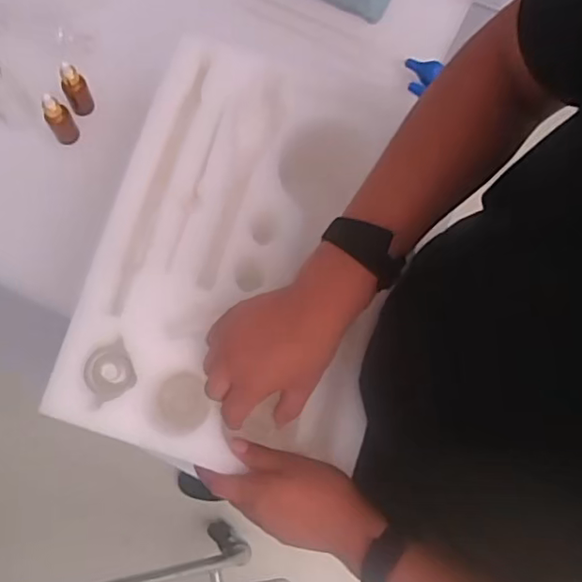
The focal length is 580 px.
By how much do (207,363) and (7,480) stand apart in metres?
1.16

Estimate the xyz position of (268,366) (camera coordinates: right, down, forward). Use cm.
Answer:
(-2.0, 6.6, 49.8)

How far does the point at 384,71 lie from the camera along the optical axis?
855mm

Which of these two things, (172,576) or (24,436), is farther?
(24,436)

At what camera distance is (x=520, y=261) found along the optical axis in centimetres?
80.0

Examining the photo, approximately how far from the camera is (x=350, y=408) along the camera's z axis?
56.7 cm

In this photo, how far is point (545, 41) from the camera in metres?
0.92

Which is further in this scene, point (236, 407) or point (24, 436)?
point (24, 436)

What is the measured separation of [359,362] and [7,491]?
1.23 metres

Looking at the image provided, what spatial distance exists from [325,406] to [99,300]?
253 mm

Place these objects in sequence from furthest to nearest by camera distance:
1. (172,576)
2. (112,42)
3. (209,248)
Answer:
(172,576)
(112,42)
(209,248)

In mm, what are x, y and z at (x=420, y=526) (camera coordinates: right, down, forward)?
(130, 241, 598)

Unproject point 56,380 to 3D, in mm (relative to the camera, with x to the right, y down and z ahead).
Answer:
(-231, 89, 551)

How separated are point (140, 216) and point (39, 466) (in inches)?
43.23

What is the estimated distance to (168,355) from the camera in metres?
0.57

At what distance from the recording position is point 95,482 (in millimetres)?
1462

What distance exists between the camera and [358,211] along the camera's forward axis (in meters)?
0.49

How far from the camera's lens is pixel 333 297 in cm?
49.4

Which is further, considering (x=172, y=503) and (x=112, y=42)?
(x=172, y=503)

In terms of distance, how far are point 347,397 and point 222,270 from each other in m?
0.18

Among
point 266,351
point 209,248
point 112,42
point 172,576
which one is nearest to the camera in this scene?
point 266,351

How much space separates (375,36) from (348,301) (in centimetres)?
52.1

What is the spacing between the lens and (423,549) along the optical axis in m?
0.49
